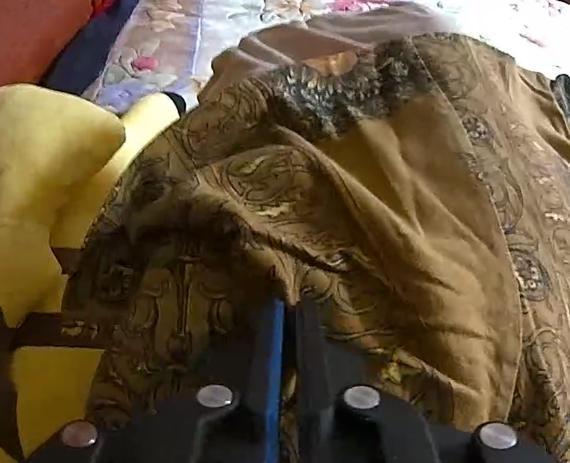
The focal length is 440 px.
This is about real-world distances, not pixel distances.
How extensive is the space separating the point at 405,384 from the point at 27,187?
253 millimetres

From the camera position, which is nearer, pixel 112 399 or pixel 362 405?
pixel 362 405

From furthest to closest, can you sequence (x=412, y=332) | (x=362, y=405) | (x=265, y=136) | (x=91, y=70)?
(x=91, y=70)
(x=265, y=136)
(x=412, y=332)
(x=362, y=405)

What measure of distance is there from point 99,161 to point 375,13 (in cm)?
21.1

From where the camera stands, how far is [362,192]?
137 millimetres

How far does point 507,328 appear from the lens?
119mm

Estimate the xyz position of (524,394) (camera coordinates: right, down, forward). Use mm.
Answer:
(71, 50, 111)

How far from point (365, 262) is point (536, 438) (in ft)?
0.25

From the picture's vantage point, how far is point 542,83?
243 millimetres

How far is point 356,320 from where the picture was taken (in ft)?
0.39

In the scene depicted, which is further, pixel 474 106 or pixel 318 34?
pixel 318 34

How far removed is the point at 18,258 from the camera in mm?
230

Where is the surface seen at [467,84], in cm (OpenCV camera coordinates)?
(8.5, -6.7, 18.3)

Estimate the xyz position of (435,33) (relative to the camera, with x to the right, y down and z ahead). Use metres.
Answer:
(0.080, -0.105, 0.207)

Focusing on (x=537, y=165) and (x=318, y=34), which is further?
(x=318, y=34)

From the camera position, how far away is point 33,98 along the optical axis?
279 millimetres

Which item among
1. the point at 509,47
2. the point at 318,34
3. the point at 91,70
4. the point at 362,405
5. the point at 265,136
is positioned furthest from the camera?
the point at 509,47

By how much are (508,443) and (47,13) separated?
911mm

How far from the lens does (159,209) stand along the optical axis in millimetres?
137

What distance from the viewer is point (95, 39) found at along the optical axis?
2.440 ft

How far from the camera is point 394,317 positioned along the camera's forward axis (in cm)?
11.9

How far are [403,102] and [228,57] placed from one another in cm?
9.4

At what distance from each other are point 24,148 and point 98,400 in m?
0.21
